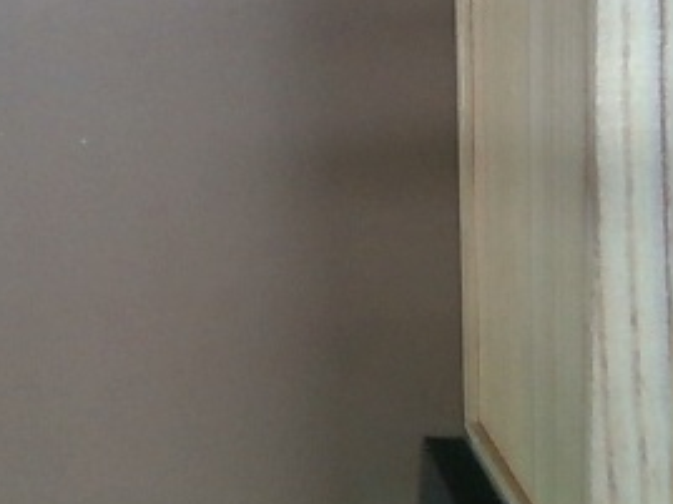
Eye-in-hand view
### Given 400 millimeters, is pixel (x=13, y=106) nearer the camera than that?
no

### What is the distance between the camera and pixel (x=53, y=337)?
663 millimeters

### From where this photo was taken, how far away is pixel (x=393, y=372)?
713 millimeters

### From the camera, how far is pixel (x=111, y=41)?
603 millimeters

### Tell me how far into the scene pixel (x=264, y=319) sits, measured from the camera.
684 millimeters

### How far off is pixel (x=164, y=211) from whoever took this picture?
647 millimeters

